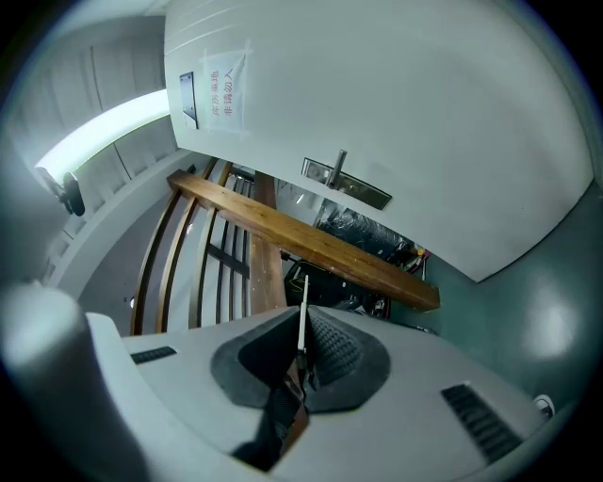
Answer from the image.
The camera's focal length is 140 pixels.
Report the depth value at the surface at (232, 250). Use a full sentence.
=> The distance between the lens and the surface at (232, 250) is 218.0 centimeters.
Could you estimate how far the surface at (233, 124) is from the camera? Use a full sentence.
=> The surface at (233, 124) sits 46.1 centimeters from the camera.
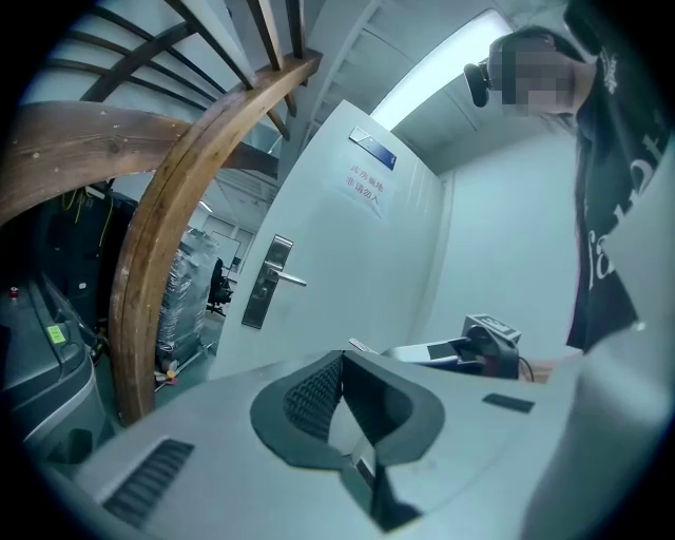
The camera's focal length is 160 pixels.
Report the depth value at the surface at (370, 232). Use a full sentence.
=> The distance between the lens and the surface at (370, 232) is 71.0 centimeters.
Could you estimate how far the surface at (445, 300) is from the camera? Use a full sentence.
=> The surface at (445, 300) sits 76.6 centimeters from the camera.
